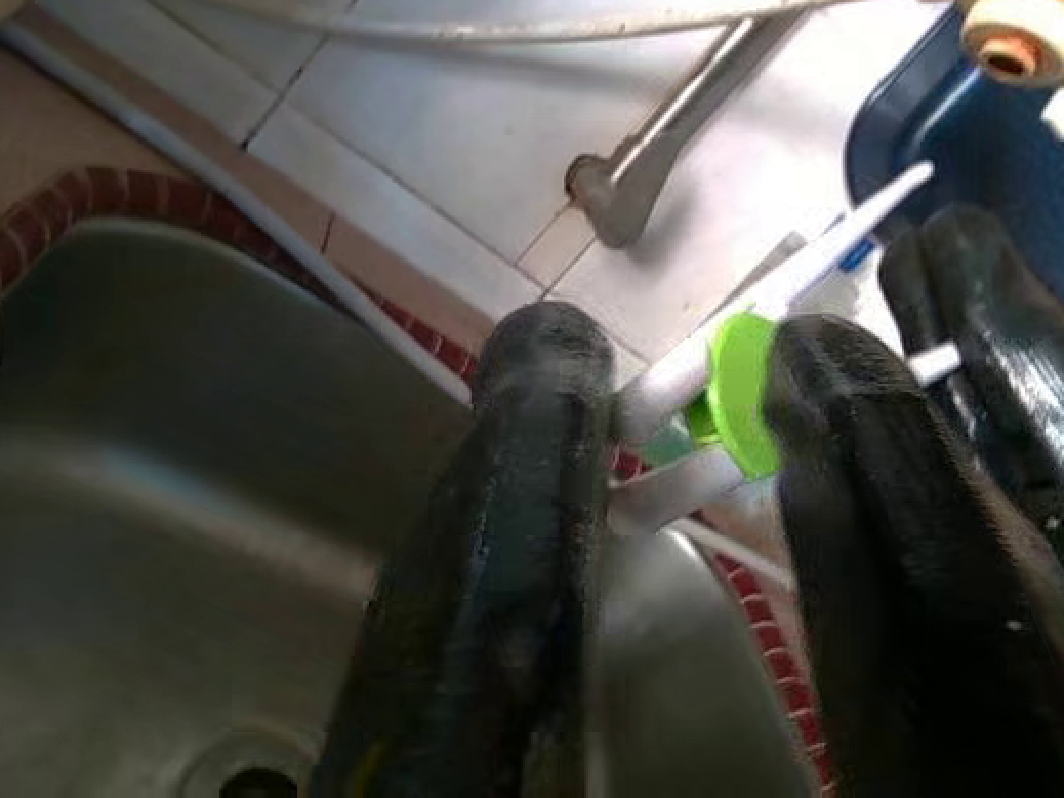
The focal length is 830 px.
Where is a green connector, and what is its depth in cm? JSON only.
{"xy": [739, 394], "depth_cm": 11.5}
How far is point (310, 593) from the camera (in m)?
0.451
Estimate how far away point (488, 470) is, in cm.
6.8
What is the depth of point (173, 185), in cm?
36.8
